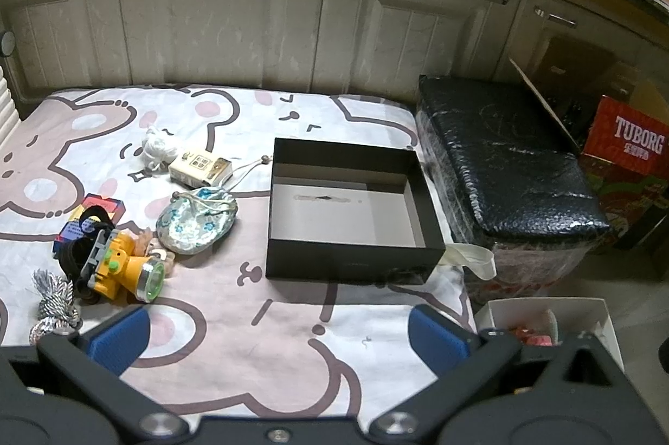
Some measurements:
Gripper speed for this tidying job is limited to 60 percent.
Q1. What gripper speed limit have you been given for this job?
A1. My gripper speed is limited to 60 percent.

Q2. Could you estimate how far the black wrapped block near x=507, y=169 is from the camera? In cm, please. Reply in plain English.
A2. Around 46.5 cm.

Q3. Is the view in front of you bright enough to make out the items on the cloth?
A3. Yes, it's well lit.

Q4. The empty black box near x=347, y=210 and the yellow headlamp near x=122, y=261: which one is nearer to the camera? Reply in plain English.
A4. The yellow headlamp is in front.

Q5. The black wrapped block near x=507, y=169 and the empty black box near x=347, y=210: distance? In cm, please. Reply in plain English.
A5. I'd say 21.9 cm.

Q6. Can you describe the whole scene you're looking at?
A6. A surface covered with a pink and white cartoon-print cloth holds an open black box, with a floral pouch, a small carton, a yellow lamp-like item and a bundle of cord to its left. On the right are a package wrapped in black, a box with a red TUBORG label and an open white box. My two gripper fingers with blue pads show at the bottom.

Q7. Find the true width of the cream box near x=201, y=167. In cm, please. Reply in plain English.
A7. Something like 8.0 cm.

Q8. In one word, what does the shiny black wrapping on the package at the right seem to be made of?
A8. Plastic

